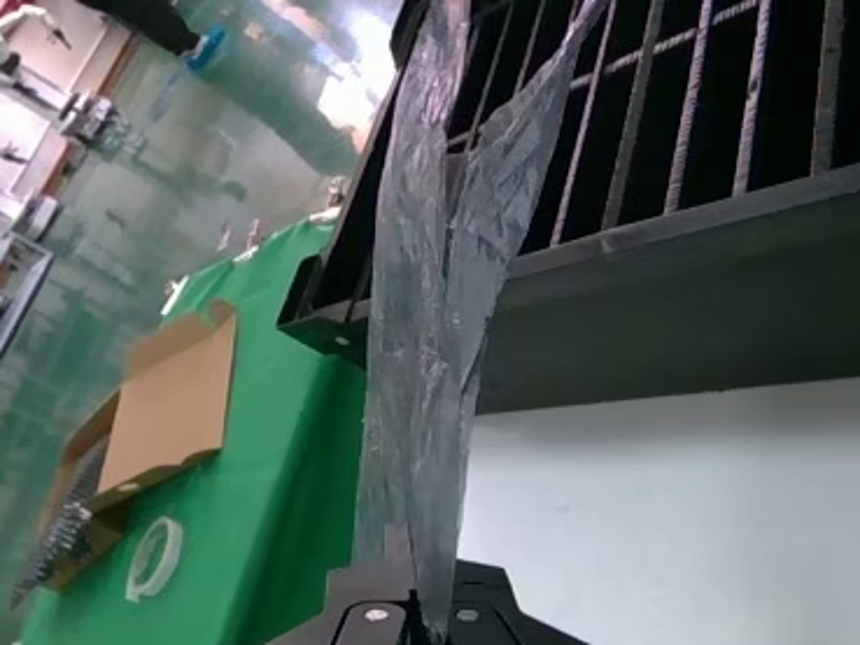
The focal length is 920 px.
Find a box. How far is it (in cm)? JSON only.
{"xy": [161, 422], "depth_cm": 114.6}
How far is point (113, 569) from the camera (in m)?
1.117
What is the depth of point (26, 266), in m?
6.726
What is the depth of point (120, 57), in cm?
779.3
